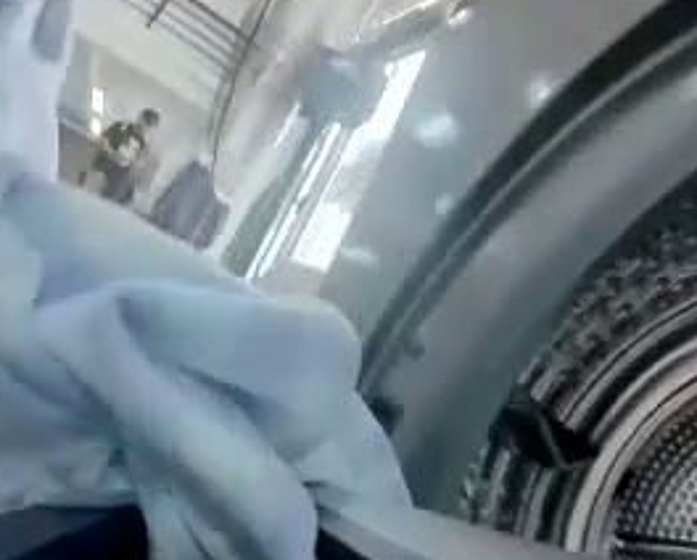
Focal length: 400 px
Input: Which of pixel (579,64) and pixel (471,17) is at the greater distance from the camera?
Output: pixel (471,17)
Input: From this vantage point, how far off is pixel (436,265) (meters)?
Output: 0.173
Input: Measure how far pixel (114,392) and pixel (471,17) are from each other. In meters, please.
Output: 0.263
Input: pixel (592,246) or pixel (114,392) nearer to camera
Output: pixel (114,392)
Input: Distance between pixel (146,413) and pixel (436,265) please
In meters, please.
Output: 0.132
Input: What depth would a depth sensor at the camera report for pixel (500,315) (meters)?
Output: 0.147
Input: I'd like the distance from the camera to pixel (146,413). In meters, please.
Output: 0.071
